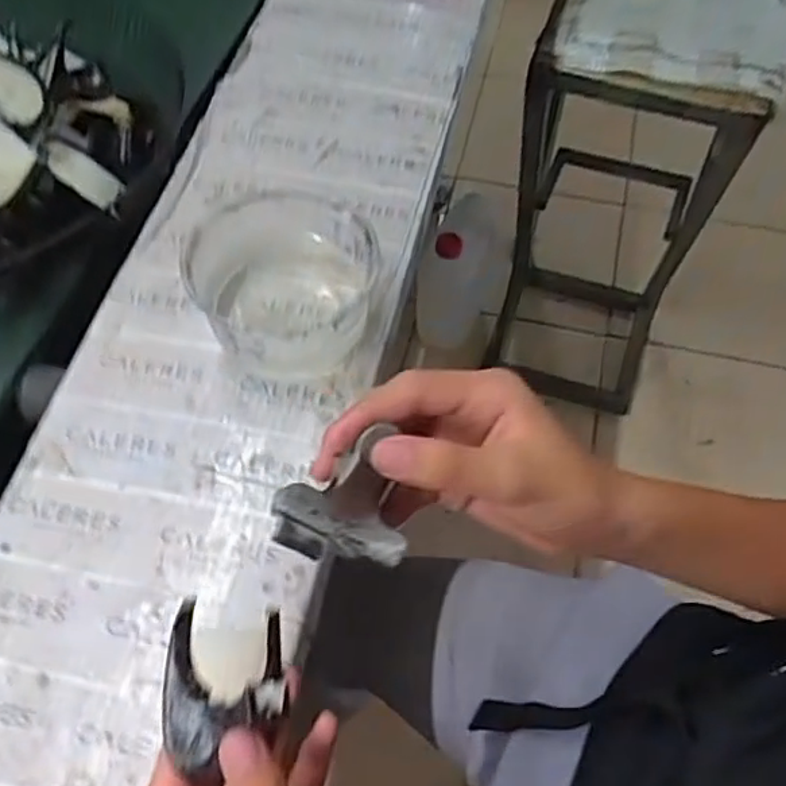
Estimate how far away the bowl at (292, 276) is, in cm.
47.9
